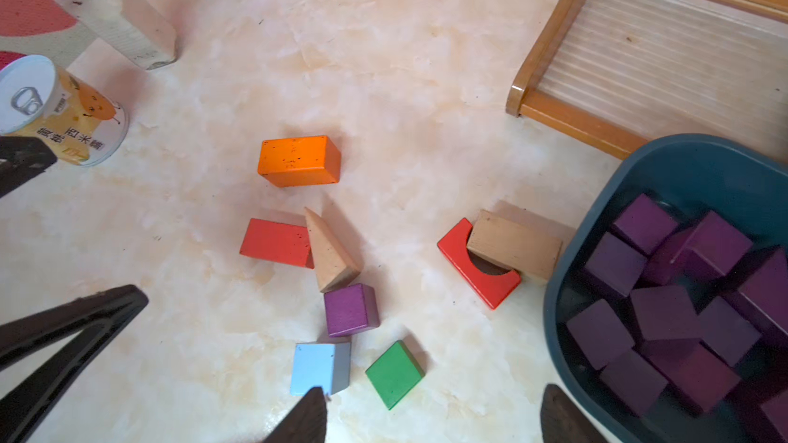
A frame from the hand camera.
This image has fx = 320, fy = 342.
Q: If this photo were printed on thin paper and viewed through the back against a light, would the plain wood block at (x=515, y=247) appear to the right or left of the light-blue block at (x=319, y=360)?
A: Left.
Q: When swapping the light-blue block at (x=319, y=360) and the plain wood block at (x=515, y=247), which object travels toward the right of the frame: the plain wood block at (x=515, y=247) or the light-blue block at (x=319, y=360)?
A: The light-blue block.
